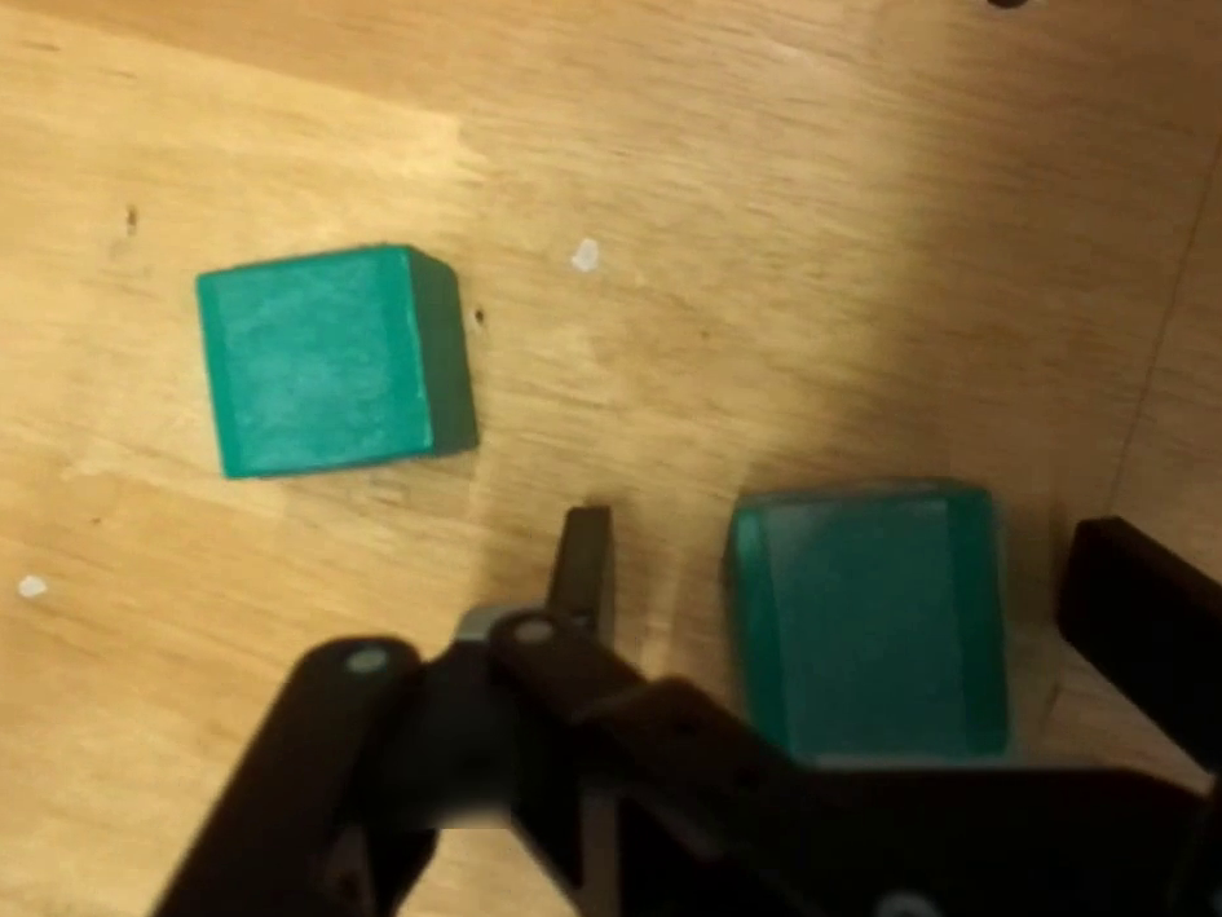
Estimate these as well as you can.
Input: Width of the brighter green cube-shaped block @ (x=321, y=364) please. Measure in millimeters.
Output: 39 mm
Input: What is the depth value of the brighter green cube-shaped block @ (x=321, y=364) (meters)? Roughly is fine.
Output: 0.14 m
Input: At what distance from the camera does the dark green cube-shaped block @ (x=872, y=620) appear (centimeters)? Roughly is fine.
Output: 14 cm
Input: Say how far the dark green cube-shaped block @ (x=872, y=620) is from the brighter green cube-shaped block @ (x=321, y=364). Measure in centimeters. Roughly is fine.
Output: 9 cm
